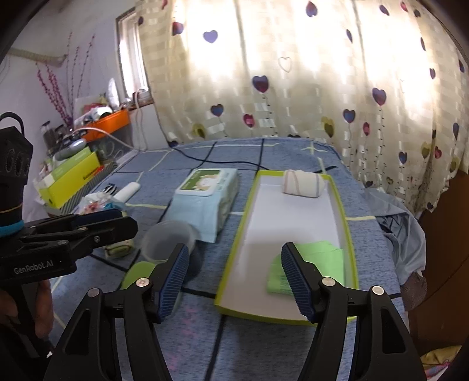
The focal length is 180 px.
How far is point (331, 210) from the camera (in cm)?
29.4
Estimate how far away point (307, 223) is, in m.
0.281
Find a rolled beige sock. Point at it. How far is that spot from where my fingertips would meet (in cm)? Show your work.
Where the fingertips would meet: pixel (235, 248), depth ~ 12.9 cm
Rolled beige sock: pixel (303, 183), depth ~ 30.6 cm
Forward = object depth - fingertip depth = 30.6 - 12.9 = 17.7 cm
Right of the fingertips ~ 12.3 cm
Down from the fingertips ~ -6.6 cm
Distance = sqrt(forward**2 + right**2 + down**2) = sqrt(17.7**2 + 12.3**2 + (-6.6)**2) = 22.5 cm
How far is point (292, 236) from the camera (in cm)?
26.5
